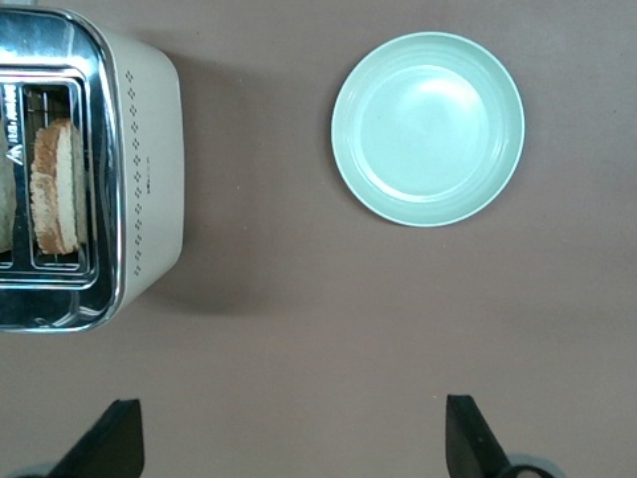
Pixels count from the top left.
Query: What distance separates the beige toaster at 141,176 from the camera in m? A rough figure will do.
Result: From the look of it, the beige toaster at 141,176 is 0.42 m from the camera.
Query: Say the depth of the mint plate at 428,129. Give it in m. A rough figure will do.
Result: The distance from the camera to the mint plate at 428,129 comes out to 0.54 m.
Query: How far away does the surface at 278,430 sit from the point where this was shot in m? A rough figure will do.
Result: The camera is separated from the surface at 278,430 by 0.62 m.
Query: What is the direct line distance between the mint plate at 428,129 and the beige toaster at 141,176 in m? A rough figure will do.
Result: Measured point to point, the mint plate at 428,129 and the beige toaster at 141,176 are 0.29 m apart.
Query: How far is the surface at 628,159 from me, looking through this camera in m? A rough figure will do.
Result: The surface at 628,159 lies at roughly 0.54 m from the camera.
